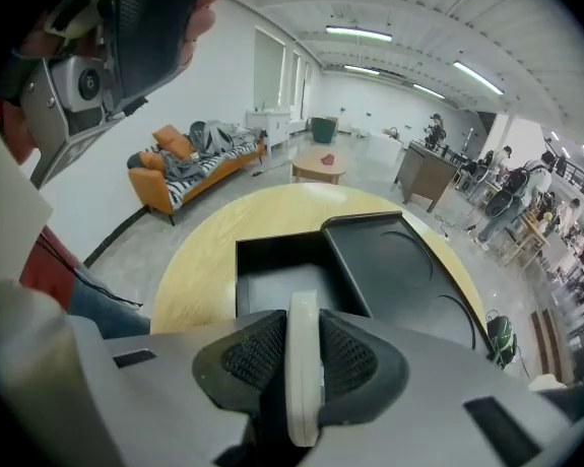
Checking: how far is the spot at <175, 151> from my camera right now, in meters? Round it. Reply in plain English. Approximately 1.4 metres.
Could you estimate how far the spot at <431, 187> is from the camera, in meters? Round it. Reply in plain English. I'd estimate 1.6 metres.
Is it the case that the lid @ <406, 273> lies farther from the camera than the spot at <443, 223>? Return a boolean. False
